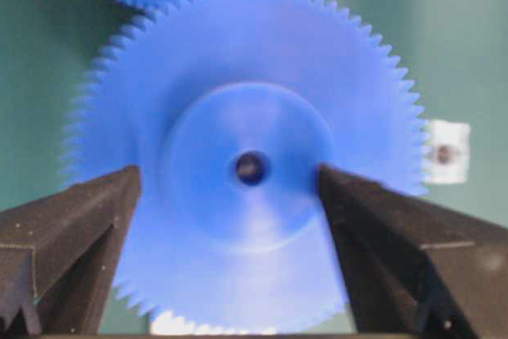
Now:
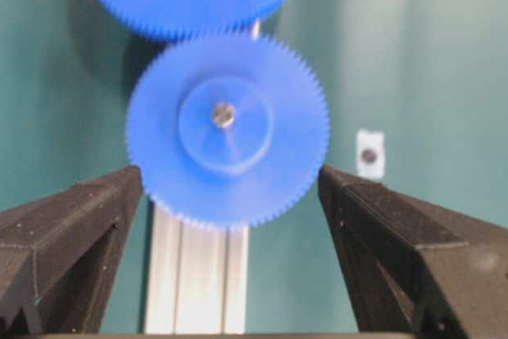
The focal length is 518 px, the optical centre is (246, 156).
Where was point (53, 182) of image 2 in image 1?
[24, 185]
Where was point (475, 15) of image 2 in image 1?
out of view
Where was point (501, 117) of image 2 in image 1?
out of view
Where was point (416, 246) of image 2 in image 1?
on the gripper
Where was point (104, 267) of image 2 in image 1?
on the gripper
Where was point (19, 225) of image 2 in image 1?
on the gripper
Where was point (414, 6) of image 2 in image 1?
out of view
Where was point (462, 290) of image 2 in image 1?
on the gripper
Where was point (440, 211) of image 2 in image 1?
on the gripper
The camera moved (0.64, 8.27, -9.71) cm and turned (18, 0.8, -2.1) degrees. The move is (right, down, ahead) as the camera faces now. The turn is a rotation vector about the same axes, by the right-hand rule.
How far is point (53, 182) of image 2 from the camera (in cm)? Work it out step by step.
Match in image 1: (24, 185)
Lens distortion: small
Corrected for the turn = (24, 185) rotated by (-18, -0.8, 2.1) degrees = (-4, 348)
Disparity in y = 348 - 182 = 166 px
Pixels from centre = 348 - 156 = 192 px
Depth = (focal length · move down - pixels from centre · move ahead) / disparity = (518 · 8.27 - 192 · (-9.71)) / 166 = (4283.86 - (-1864.32)) / 166 = 6148.18 / 166 = 37.0 cm
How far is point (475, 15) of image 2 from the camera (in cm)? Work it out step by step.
Match in image 1: out of view, so can't triangulate
Depth ≈ 37.9 cm
